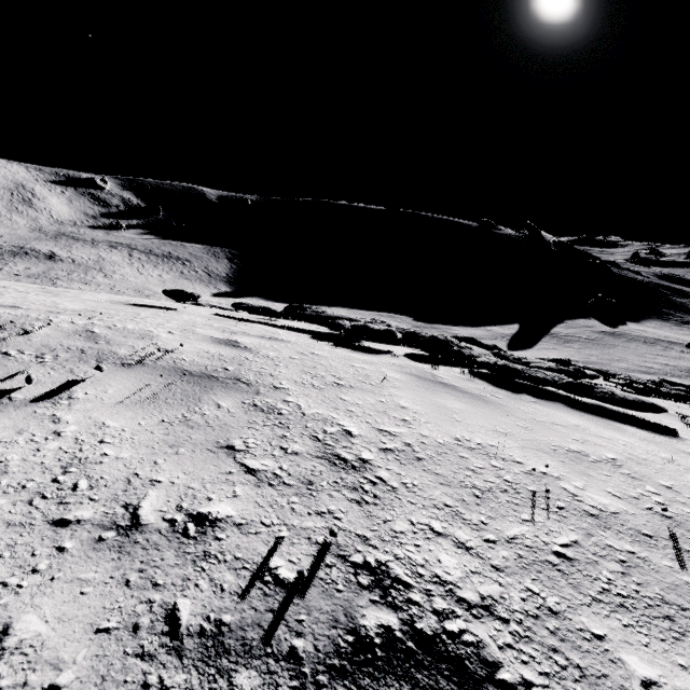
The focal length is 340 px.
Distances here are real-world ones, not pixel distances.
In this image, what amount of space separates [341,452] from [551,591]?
110 cm

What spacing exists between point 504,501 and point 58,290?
9.29 metres

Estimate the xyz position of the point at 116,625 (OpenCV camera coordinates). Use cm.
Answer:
(-62, 76, 93)

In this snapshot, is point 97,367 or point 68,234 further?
point 68,234

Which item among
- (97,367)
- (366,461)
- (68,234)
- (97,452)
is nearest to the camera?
(97,452)

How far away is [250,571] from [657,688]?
1299 mm

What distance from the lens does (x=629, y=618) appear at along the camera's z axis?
1.27m

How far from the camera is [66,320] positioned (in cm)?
334

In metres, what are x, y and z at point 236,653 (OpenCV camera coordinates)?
(-0.29, 0.83, 0.92)

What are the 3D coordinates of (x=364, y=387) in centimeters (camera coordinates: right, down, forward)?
(18, 39, 316)

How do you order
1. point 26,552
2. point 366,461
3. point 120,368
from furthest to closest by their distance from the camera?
point 120,368 > point 366,461 > point 26,552

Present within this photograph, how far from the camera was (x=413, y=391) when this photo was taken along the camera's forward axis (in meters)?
3.36

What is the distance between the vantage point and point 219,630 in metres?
0.97

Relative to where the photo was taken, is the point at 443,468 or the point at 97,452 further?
the point at 443,468

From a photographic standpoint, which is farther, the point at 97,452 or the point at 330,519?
the point at 97,452

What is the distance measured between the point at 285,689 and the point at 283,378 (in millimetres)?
2194

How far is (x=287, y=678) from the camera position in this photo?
0.89m

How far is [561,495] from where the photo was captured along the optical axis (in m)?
2.00

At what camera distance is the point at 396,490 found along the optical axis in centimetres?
175

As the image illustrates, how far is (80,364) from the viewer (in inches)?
96.7

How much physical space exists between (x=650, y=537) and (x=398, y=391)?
190 cm

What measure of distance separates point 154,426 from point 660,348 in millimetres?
62637

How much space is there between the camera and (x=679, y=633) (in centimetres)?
125
